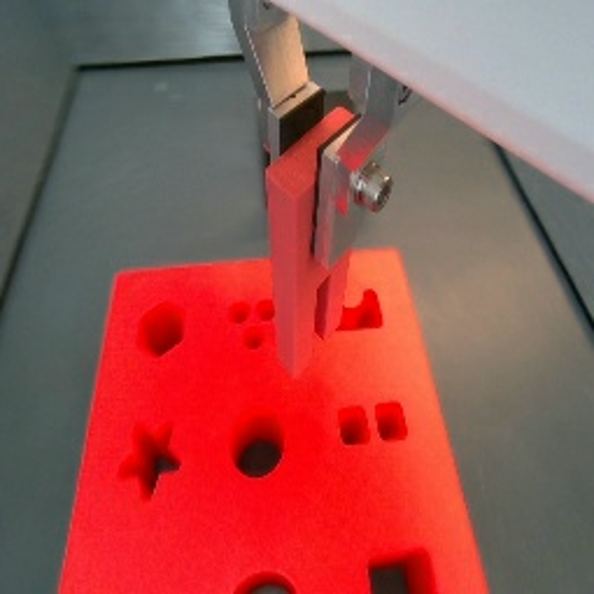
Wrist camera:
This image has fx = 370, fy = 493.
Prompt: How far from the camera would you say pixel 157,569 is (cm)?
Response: about 19.3 centimetres

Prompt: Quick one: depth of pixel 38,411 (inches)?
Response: about 11.1 inches

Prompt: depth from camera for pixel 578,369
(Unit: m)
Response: about 0.317 metres

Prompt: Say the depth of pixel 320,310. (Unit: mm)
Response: about 190 millimetres

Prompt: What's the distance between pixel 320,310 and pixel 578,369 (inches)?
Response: about 10.5 inches

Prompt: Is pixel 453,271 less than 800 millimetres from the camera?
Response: yes

